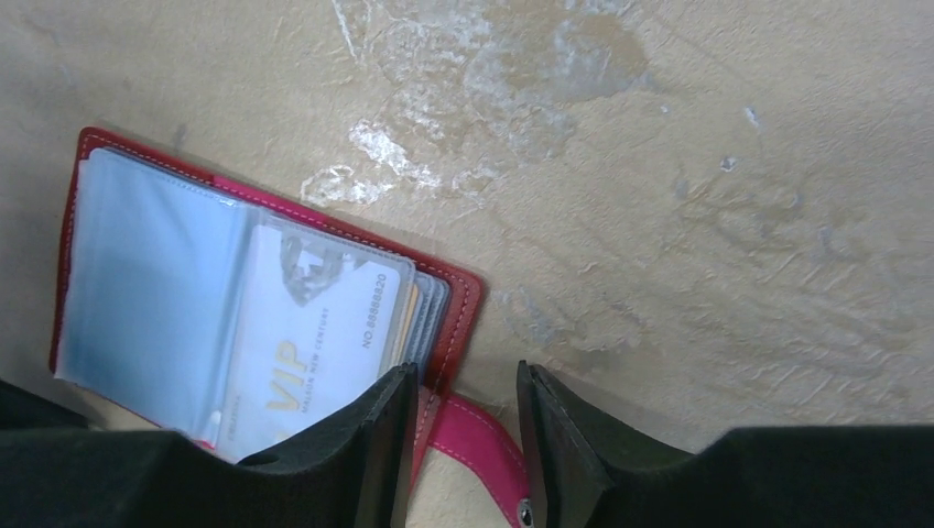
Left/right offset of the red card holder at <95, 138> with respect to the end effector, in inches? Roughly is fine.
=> Around 6 in left.
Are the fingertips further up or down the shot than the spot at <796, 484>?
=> In the shot, the fingertips appear further up.
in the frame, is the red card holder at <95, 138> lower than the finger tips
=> No.
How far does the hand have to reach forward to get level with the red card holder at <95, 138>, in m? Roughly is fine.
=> That'd be 0.08 m.
